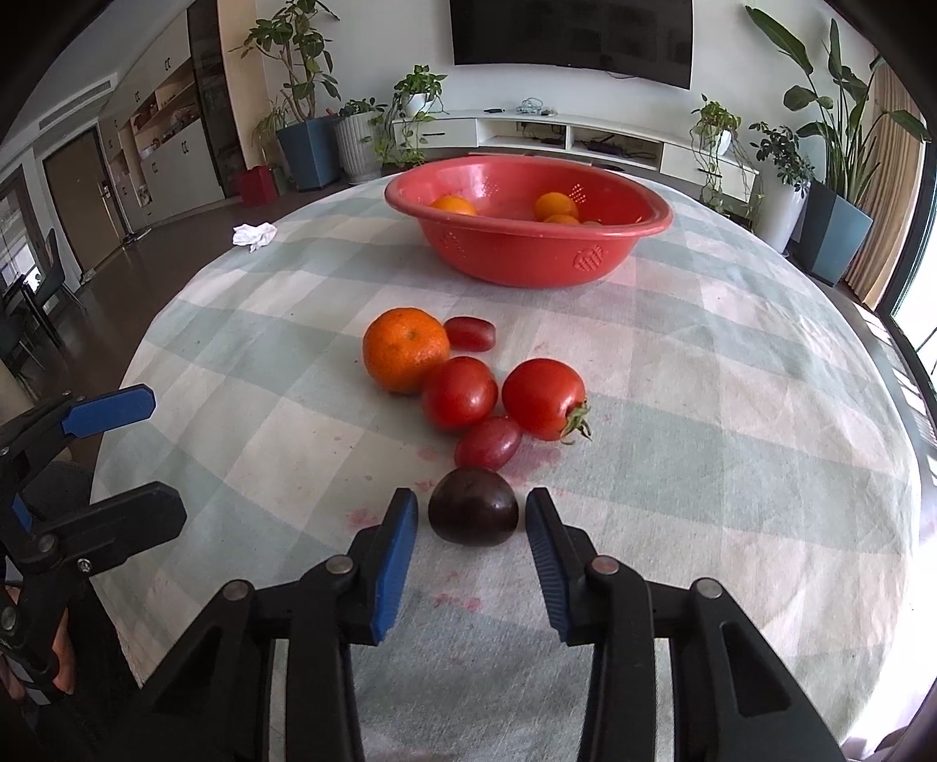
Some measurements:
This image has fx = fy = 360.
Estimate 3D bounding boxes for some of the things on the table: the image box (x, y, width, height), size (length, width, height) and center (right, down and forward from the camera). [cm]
1. dark purple round fruit: [428, 467, 91, 80]; [2.9, 2.1, 2.3]; [0.2, 4.5, 11.5] cm
2. red tomato: [502, 358, 89, 83]; [3.1, 2.7, 2.7]; [2.9, 1.2, 14.1] cm
3. red tomato: [421, 357, 77, 74]; [2.8, 2.4, 2.6]; [-0.3, 1.1, 14.4] cm

